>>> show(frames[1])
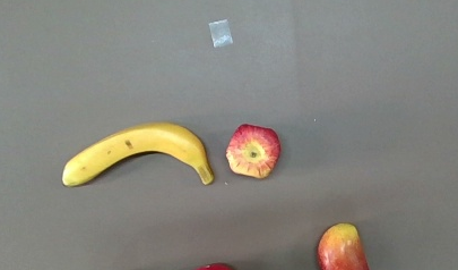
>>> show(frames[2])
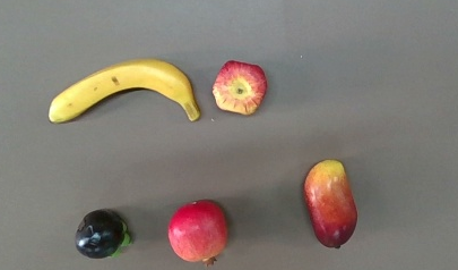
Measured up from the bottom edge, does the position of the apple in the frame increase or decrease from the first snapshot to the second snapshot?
increase
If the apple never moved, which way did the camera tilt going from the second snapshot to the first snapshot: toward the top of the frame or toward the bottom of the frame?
toward the top of the frame
